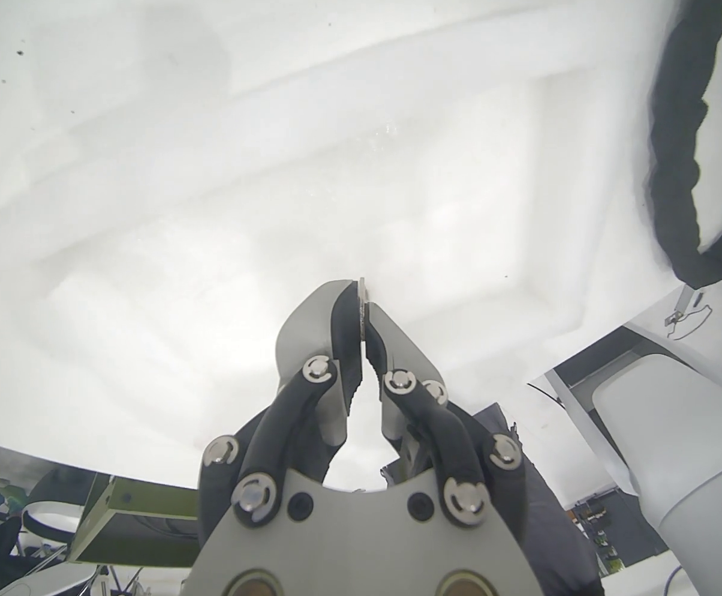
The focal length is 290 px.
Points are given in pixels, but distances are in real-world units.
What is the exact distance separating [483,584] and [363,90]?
0.152m

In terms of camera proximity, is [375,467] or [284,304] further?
[375,467]

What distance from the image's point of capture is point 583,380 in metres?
0.557

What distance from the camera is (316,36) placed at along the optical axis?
10.5 centimetres

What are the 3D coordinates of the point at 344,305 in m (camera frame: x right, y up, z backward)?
(-0.007, -0.003, -0.119)

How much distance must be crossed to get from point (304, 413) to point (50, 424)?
25.8 cm

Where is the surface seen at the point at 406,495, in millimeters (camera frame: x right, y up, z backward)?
(10, -42, -60)

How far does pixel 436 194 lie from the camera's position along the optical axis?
143 mm

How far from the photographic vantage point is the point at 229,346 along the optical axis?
17.5cm

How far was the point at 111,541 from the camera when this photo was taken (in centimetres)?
46.6

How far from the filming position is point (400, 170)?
133mm

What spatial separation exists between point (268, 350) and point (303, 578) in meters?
0.144

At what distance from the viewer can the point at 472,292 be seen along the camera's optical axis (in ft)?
0.603

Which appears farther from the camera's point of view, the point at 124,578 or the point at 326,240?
the point at 124,578

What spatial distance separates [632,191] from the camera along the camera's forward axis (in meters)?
0.182

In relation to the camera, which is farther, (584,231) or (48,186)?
(584,231)

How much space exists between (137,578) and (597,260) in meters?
3.998
